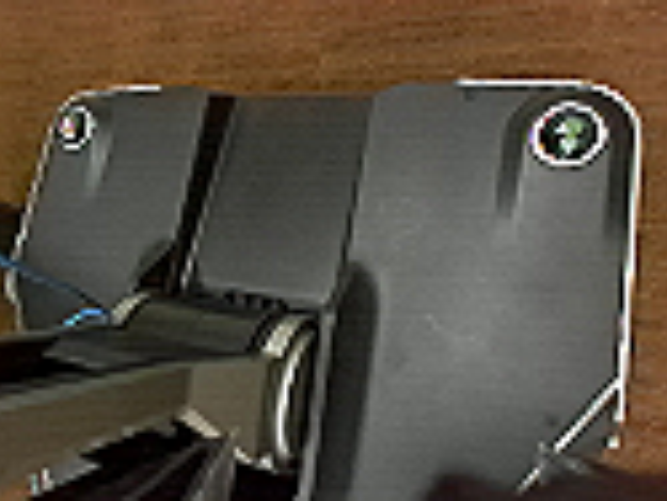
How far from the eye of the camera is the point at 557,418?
38.2 cm

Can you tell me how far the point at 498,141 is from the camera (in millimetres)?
430

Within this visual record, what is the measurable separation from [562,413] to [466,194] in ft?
0.636

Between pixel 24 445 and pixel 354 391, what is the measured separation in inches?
10.98

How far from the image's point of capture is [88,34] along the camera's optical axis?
0.821 m

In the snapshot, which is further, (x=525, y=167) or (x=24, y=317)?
(x=24, y=317)

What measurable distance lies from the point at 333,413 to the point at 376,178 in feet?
0.708

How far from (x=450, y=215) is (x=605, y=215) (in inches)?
4.75

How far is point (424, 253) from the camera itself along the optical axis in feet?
1.410

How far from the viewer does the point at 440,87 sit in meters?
0.456

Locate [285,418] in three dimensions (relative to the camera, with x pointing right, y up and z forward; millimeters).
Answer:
(-36, -126, 359)

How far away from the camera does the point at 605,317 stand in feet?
1.261

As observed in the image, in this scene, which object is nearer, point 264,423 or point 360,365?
point 264,423

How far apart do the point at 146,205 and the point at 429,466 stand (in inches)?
15.43

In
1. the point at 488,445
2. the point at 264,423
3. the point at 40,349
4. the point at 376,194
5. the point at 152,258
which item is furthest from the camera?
the point at 152,258

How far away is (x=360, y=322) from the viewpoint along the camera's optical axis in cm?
42.8

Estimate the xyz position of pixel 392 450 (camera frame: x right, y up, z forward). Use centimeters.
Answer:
(4.9, -16.7, 40.4)

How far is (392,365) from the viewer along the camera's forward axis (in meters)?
0.416

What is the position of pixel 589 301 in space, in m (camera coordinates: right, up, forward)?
(0.204, -0.040, 0.389)

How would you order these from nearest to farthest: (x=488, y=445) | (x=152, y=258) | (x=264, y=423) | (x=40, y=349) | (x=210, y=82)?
1. (x=40, y=349)
2. (x=264, y=423)
3. (x=488, y=445)
4. (x=152, y=258)
5. (x=210, y=82)

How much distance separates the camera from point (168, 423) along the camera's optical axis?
296 mm

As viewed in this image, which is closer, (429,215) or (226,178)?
(429,215)

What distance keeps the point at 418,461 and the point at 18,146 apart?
88.7cm
